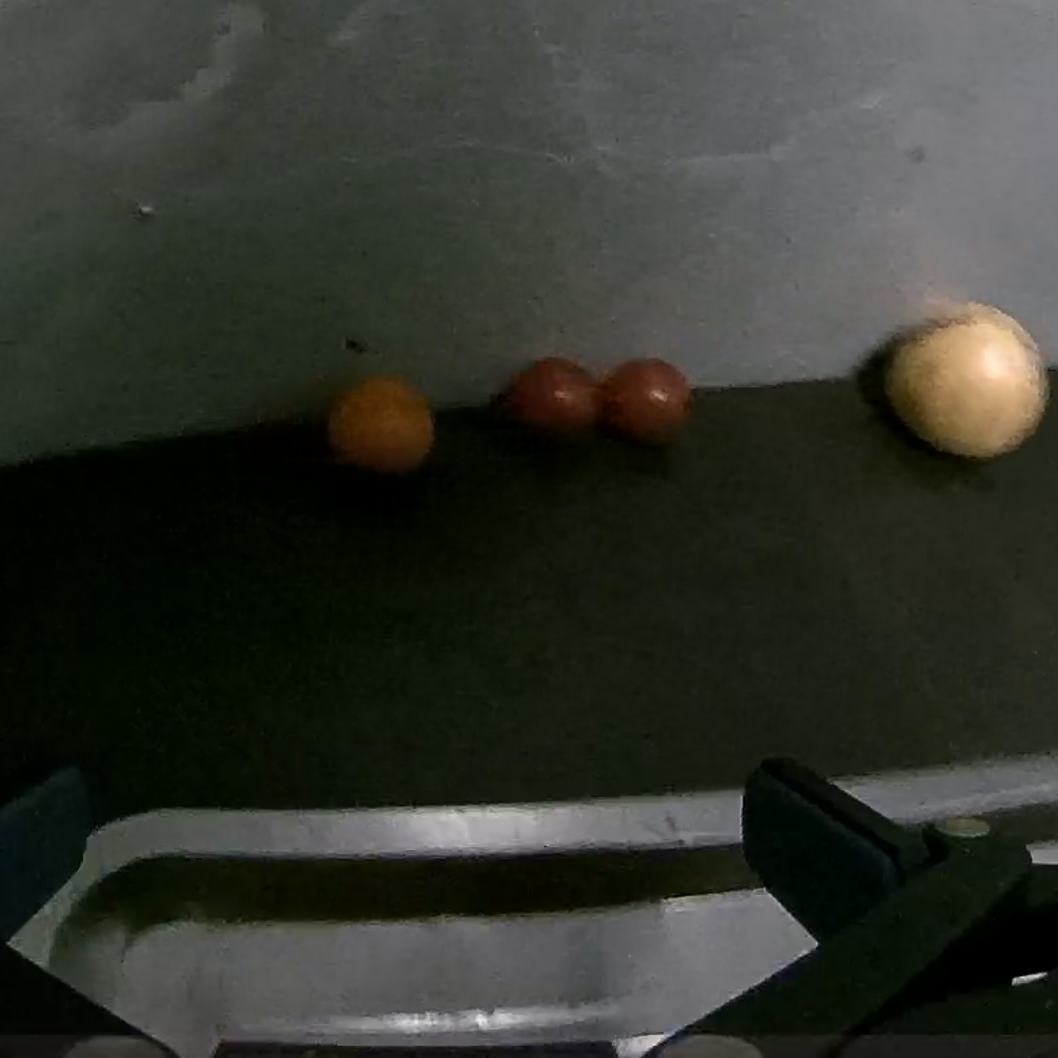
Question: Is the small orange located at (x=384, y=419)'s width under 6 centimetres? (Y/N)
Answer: Y.

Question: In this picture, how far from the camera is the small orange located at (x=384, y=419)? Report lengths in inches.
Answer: About 10.0 inches.

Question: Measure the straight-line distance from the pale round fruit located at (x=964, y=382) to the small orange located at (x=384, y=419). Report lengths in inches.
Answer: About 6.1 inches.

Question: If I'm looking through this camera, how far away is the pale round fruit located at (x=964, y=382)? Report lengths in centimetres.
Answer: About 24.3 centimetres.

